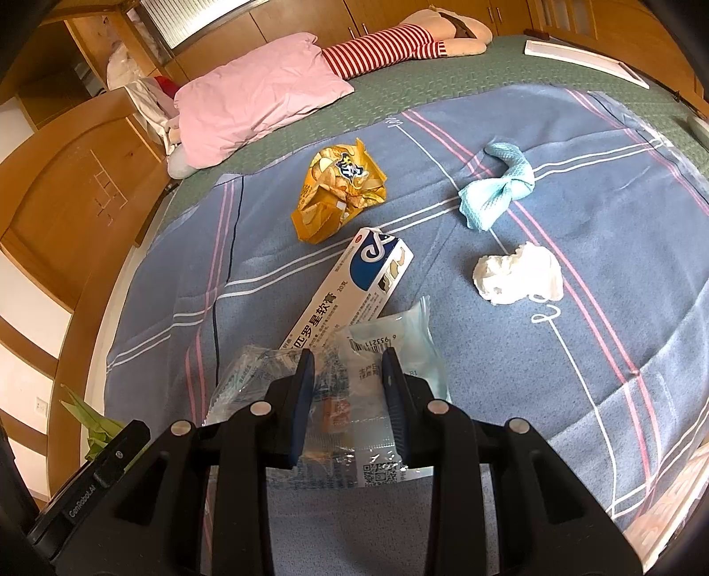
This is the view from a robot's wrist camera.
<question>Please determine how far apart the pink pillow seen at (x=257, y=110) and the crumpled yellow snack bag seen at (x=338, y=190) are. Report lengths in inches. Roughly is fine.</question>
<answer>21</answer>
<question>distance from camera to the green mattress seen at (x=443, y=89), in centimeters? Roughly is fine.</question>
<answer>44</answer>
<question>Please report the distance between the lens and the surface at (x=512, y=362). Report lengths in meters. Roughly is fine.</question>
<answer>0.15</answer>
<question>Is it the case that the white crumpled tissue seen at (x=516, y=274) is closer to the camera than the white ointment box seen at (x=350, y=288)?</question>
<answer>yes</answer>
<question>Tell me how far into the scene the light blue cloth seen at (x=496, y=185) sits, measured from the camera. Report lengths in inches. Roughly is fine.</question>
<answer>8</answer>
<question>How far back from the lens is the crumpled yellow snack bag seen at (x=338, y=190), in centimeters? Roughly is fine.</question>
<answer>23</answer>
